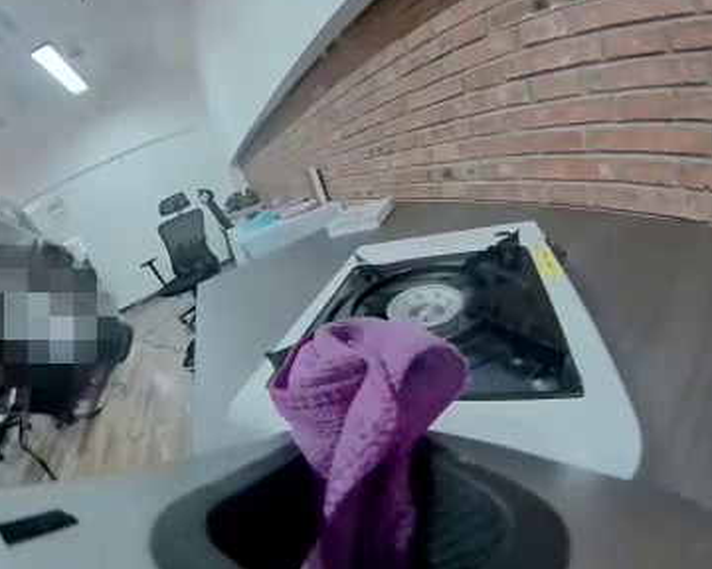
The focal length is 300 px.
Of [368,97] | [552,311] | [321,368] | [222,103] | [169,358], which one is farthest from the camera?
[222,103]

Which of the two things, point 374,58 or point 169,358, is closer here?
point 374,58

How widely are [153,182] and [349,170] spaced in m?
3.698

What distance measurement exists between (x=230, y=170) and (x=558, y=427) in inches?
184.75

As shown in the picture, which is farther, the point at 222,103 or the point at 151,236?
the point at 151,236

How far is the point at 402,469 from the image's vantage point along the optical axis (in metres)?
0.083

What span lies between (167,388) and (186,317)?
118.8 cm

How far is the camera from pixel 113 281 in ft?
12.010

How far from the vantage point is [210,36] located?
2.067m

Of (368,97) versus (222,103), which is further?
(222,103)

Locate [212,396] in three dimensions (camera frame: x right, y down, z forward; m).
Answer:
(-0.196, 0.152, 0.372)

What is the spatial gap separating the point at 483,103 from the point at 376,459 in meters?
0.832

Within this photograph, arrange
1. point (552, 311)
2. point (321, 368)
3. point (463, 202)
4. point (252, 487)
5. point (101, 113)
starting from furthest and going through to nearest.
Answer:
point (101, 113), point (463, 202), point (552, 311), point (321, 368), point (252, 487)

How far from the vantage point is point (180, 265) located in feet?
9.088

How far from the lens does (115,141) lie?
327.3cm

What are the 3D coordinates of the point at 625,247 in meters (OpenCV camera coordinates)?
(0.427, -0.058, 0.375)

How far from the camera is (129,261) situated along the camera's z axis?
370.6 centimetres

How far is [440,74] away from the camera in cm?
71.4

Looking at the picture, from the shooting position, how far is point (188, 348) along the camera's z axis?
200.9cm

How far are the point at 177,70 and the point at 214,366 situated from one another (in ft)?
15.939

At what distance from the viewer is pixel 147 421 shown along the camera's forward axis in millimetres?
1558

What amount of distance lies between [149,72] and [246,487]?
518.8cm

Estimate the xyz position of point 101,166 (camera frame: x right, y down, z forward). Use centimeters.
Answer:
(-353.9, -163.6, 327.2)
